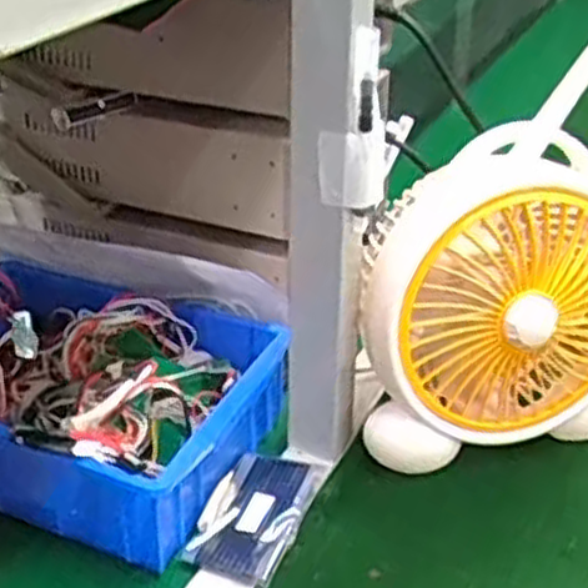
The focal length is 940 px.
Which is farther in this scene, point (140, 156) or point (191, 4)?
point (140, 156)

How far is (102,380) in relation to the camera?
0.701 metres

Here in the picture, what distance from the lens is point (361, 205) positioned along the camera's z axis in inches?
24.54

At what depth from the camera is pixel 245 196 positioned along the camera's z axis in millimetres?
800

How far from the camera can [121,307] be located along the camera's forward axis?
744 millimetres

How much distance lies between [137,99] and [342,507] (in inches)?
15.44

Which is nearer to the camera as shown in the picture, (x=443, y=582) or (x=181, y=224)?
(x=443, y=582)

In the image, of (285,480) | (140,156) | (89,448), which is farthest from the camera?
(140,156)

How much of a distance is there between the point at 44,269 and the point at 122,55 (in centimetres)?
20.5

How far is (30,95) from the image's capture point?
87.2cm

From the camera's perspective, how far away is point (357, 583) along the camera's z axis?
628 millimetres

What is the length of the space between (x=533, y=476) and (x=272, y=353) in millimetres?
213

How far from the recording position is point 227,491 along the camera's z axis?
0.697 meters

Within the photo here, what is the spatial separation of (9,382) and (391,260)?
1.019ft

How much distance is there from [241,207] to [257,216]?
17mm

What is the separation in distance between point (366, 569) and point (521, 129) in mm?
316

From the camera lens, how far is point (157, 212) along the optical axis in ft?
2.814

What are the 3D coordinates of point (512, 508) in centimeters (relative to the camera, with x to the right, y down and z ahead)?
(15.5, 15.2, 67.5)

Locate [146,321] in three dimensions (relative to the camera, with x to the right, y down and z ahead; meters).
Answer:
(-0.116, 0.021, 0.742)

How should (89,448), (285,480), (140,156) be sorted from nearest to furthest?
(89,448)
(285,480)
(140,156)

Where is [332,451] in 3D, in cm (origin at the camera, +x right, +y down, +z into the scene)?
(3.0, 12.3, 74.5)

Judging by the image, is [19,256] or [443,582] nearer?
[443,582]

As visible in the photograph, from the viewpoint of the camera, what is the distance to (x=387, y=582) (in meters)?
0.627
